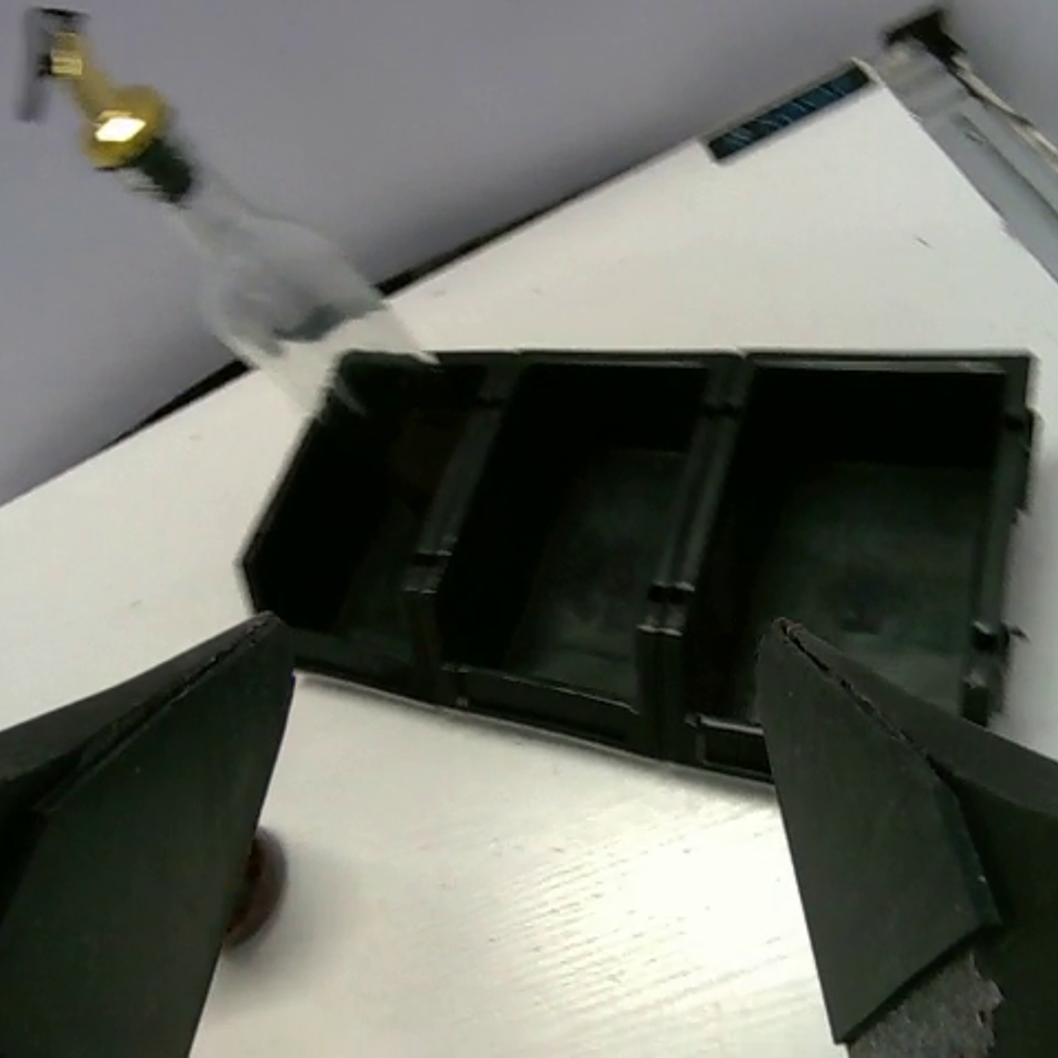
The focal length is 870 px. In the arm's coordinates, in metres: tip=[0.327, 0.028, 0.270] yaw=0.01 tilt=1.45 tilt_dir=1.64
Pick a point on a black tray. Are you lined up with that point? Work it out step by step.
Black tray: pixel (563, 541)
Spot straight below the gripper: (803, 888)
Error right in the picture ≈ -0.103 m
Error up in the picture ≈ 0.185 m
Picture right, in the arm's axes = (cos(yaw), sin(yaw)) = (cos(0.01), sin(0.01)) = (1.000, 0.010)
Picture up, in the arm's axes = (-sin(yaw), cos(yaw)) = (-0.010, 1.000)
Move = error right × picture right + error up × picture up = -0.103 × (1.000, 0.010) + 0.185 × (-0.010, 1.000) = (-0.105, 0.184) m
Goal = tip + move = (0.327, 0.028) + (-0.105, 0.184) = (0.222, 0.212) m
Length of the move = √((-0.105)² + 0.184²) = 0.212 m
Lined up (within 0.02 m)? 0.212 ≥ 0.02, so no
